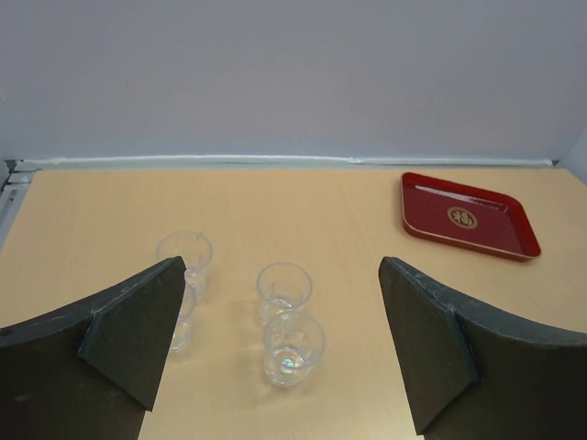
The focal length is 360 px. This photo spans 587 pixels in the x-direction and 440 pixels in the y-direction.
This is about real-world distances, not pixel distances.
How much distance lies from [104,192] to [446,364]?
0.582m

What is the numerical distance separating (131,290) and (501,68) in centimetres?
76.5

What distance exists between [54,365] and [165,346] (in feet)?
0.200

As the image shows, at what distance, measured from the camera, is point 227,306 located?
0.450 meters

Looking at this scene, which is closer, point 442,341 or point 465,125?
point 442,341

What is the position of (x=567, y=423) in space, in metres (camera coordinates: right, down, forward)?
(0.041, 0.030, 0.054)

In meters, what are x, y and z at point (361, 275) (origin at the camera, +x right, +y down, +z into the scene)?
(0.095, 0.073, 0.519)

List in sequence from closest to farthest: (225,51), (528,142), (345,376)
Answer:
(345,376), (225,51), (528,142)

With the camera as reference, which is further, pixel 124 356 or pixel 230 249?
pixel 230 249

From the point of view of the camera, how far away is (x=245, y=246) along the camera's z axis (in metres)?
0.524

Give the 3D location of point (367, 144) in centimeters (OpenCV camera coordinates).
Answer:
(14.4, -16.4, 72.5)

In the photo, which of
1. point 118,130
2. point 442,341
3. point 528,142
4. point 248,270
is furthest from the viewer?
point 528,142

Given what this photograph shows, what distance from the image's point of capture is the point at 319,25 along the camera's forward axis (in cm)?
53.7

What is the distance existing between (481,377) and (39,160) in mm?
717

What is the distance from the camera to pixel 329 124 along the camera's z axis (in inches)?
26.43

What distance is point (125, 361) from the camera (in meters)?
0.099

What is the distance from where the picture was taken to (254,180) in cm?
63.3

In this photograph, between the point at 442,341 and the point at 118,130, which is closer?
the point at 442,341

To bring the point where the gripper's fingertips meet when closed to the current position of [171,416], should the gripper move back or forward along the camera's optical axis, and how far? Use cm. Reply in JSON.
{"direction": "forward", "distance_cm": 20.5}

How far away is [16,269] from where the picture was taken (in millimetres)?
440

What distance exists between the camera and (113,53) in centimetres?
50.7

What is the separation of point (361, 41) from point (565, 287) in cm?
51.0

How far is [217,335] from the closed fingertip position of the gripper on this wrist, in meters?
0.306

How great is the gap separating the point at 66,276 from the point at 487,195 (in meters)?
0.715

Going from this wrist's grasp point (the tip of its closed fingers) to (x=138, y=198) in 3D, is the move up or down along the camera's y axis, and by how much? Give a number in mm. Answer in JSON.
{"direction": "up", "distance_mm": 58}

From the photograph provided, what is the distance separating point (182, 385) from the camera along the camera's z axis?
376mm

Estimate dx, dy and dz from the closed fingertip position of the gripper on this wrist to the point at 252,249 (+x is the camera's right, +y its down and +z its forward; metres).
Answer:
(-0.057, 0.019, 0.372)
